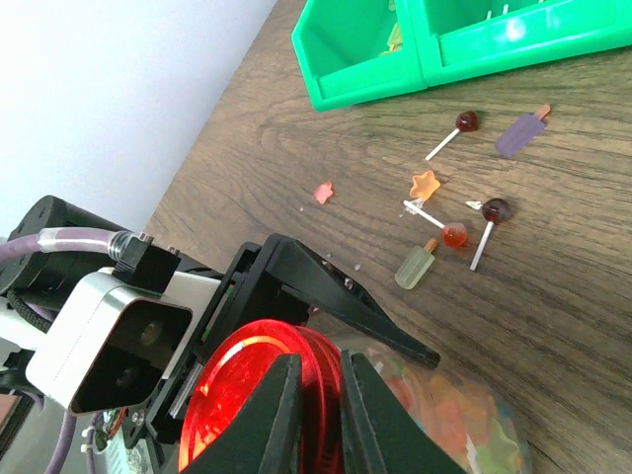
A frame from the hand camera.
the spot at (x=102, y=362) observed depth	12.2 cm
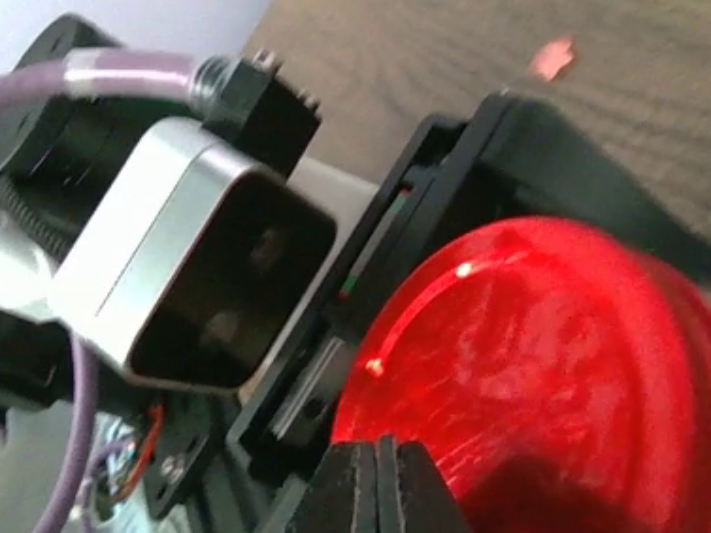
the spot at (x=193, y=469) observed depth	41.2 cm
